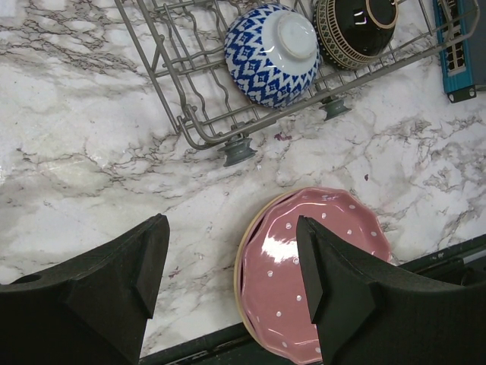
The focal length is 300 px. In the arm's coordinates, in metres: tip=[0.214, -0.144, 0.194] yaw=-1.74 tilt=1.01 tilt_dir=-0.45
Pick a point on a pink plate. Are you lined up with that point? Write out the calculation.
Pink plate: at (272, 293)
Spot straight below the gripper: (170, 216)
Offset right in the image ≈ 0.108 m
Offset up in the image ≈ -0.085 m
Image right, in the arm's axes = (cos(yaw), sin(yaw)) = (cos(-1.74), sin(-1.74)) = (-0.168, -0.986)
Image up, in the arm's axes = (-sin(yaw), cos(yaw)) = (0.986, -0.168)
Move = offset right × image right + offset up × image up = 0.108 × (-0.168, -0.986) + (-0.085) × (0.986, -0.168) = (-0.102, -0.092) m
Target = tip + move = (0.214, -0.144) + (-0.102, -0.092) = (0.112, -0.236) m
Distance to move = √((-0.102)² + (-0.092)²) = 0.137 m
Lined up (within 0.02 m)? 0.137 ≥ 0.02, so no
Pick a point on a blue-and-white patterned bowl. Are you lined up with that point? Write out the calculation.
Blue-and-white patterned bowl: at (270, 42)
Spot straight below the gripper: (170, 216)
Offset right in the image ≈ 0.084 m
Offset up in the image ≈ 0.175 m
Image right, in the arm's axes = (cos(yaw), sin(yaw)) = (cos(-1.74), sin(-1.74)) = (-0.168, -0.986)
Image up, in the arm's axes = (-sin(yaw), cos(yaw)) = (0.986, -0.168)
Move = offset right × image right + offset up × image up = 0.084 × (-0.168, -0.986) + 0.175 × (0.986, -0.168) = (0.158, -0.112) m
Target = tip + move = (0.214, -0.144) + (0.158, -0.112) = (0.372, -0.256) m
Distance to move = √(0.158² + (-0.112)²) = 0.194 m
Lined up (within 0.02 m)? 0.194 ≥ 0.02, so no
